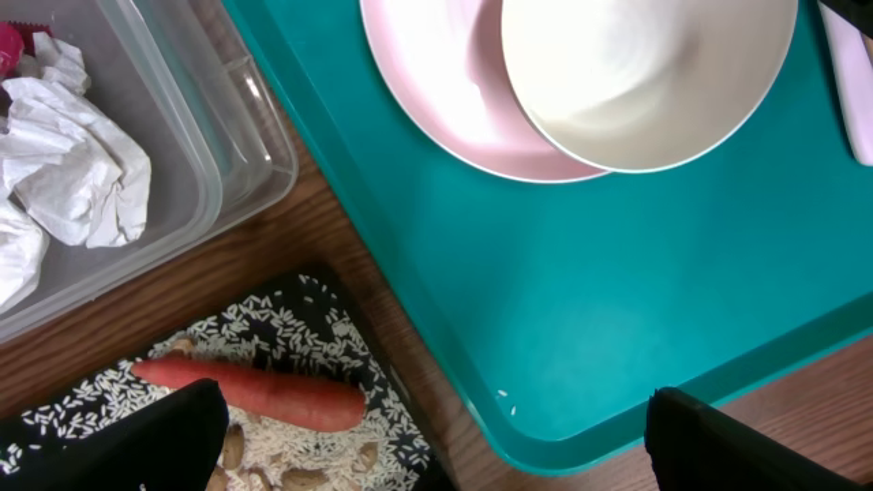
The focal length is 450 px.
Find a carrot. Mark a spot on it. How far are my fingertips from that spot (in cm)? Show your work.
Where the fingertips would meet: pixel (433, 403), depth: about 9.5 cm
Carrot: pixel (319, 404), depth: about 24.5 cm
Forward = object depth - fingertip depth = 24.5 - 9.5 = 15.0 cm
Right of the fingertips: about -6.5 cm
Down from the fingertips: about 5.4 cm
Distance = sqrt(forward^2 + right^2 + down^2) = sqrt(15.0^2 + (-6.5)^2 + 5.4^2) = 17.2 cm
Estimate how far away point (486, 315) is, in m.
0.265
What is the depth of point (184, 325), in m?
0.261
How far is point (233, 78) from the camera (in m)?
0.221
